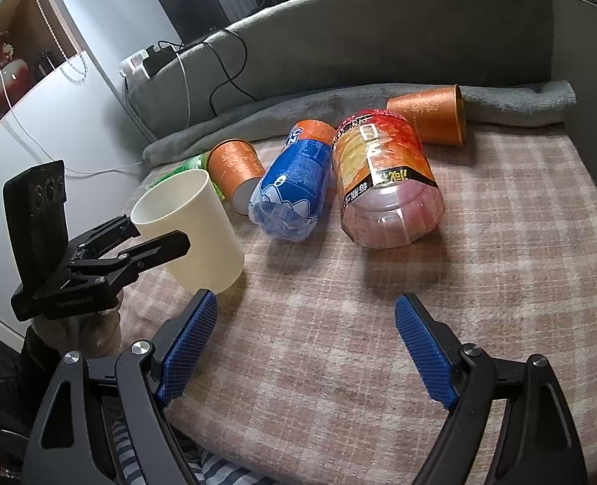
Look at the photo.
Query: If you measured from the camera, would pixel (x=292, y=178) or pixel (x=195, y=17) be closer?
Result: pixel (x=292, y=178)
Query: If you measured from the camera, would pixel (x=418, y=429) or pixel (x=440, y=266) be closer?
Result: pixel (x=418, y=429)
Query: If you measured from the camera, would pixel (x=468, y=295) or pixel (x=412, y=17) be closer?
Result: pixel (x=468, y=295)
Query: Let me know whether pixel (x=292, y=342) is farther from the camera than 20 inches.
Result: nope
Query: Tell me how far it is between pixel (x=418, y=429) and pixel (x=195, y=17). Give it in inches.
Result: 49.3 inches
